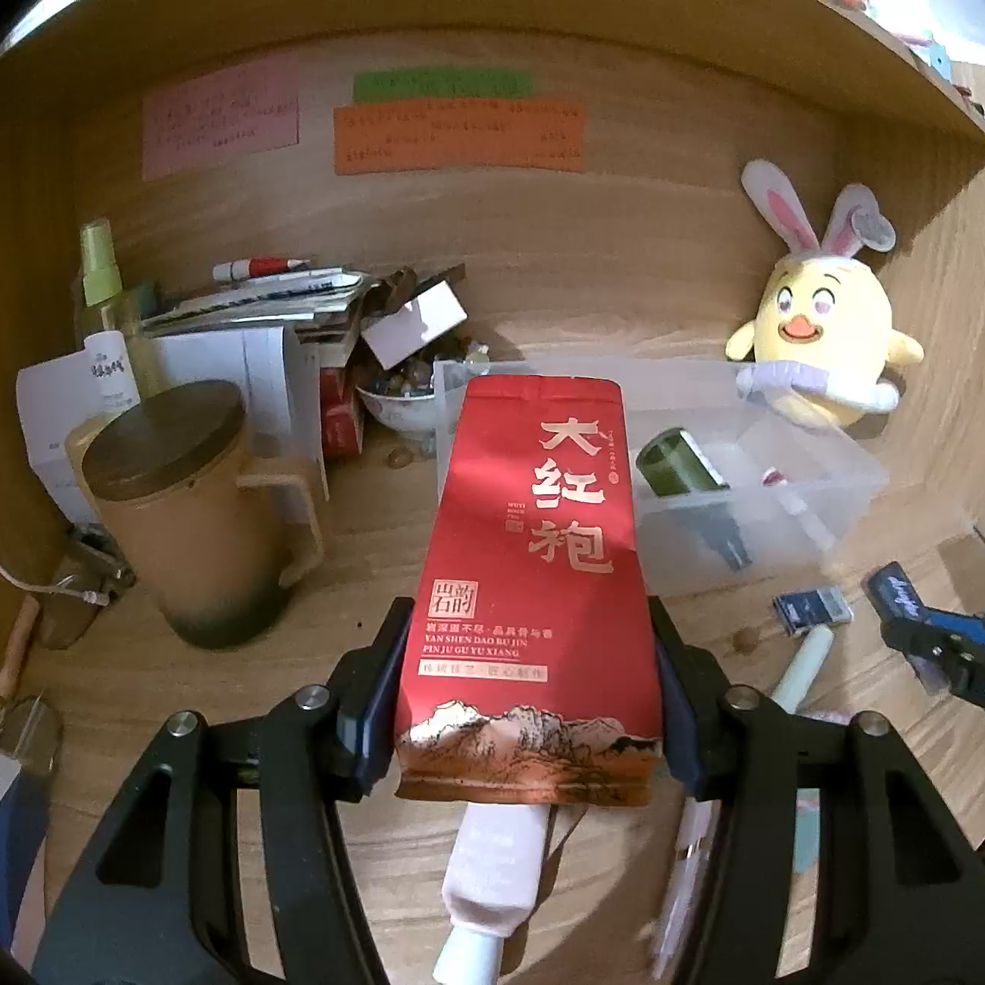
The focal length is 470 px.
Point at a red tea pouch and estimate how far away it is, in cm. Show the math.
Position in the image: (529, 576)
Opposite edges: (419, 586), (646, 593)
Size in the image = √((646 - 419)² + (593 - 586)²) = 227 px
Physical size ≈ 5.2 cm
Depth = focal length · physical size / size in the image = 470 · 5.2 / 227 = 10.8 cm
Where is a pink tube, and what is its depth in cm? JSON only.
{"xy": [487, 872], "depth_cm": 12.0}
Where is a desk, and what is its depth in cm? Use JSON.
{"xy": [301, 630], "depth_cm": 21.8}
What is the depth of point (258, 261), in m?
0.298
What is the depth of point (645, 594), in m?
0.105
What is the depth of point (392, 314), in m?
0.288
